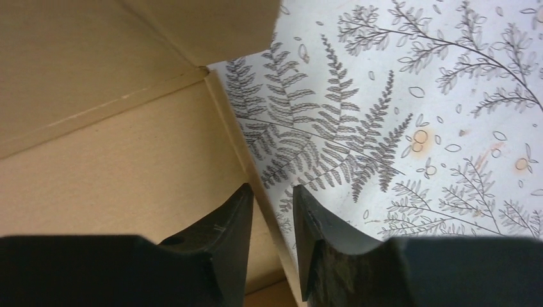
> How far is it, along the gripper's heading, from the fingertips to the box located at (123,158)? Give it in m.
Looks like 0.017 metres.
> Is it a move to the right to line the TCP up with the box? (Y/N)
N
